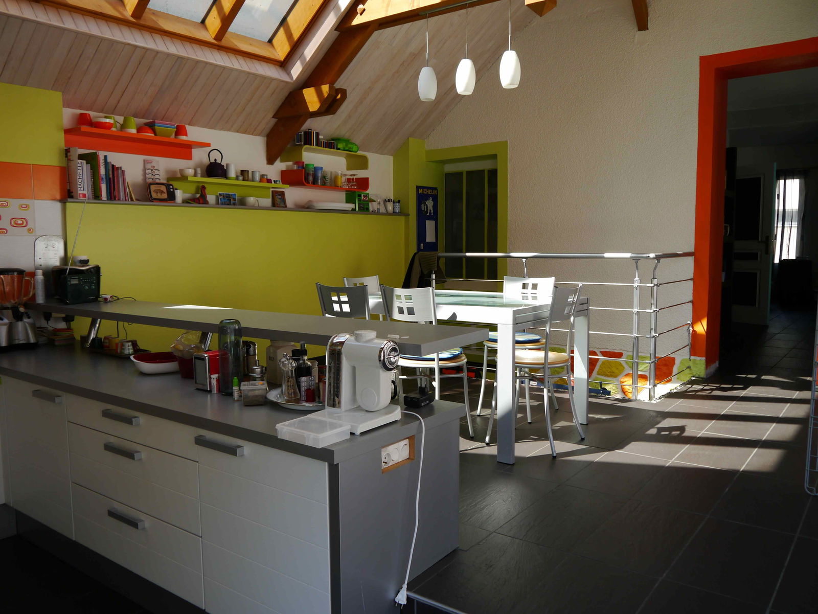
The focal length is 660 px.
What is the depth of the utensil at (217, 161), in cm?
479.5
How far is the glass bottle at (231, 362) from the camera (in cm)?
244.1
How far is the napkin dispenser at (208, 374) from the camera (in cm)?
254.7
